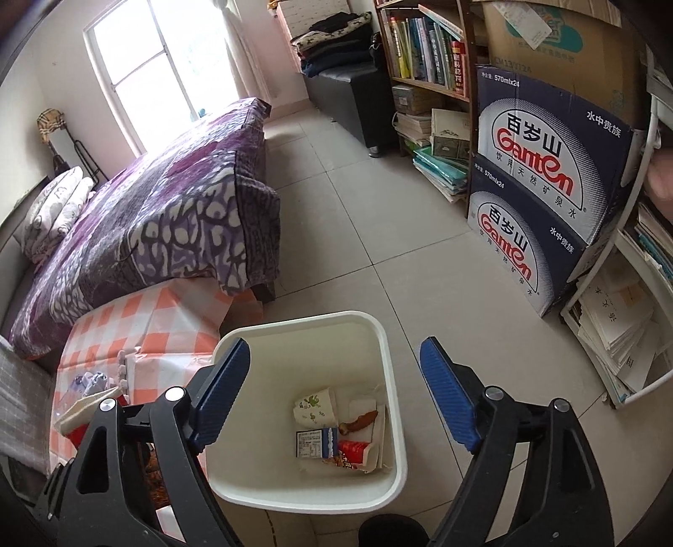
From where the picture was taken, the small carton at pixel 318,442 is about 16 inches away.
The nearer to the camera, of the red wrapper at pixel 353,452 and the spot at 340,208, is the red wrapper at pixel 353,452.
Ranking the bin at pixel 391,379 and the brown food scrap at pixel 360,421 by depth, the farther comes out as the brown food scrap.
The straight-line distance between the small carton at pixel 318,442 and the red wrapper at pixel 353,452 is 3 inches.
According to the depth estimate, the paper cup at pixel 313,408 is 18 inches from the camera.
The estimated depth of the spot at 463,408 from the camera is 3 inches.
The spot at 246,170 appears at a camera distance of 22 inches.
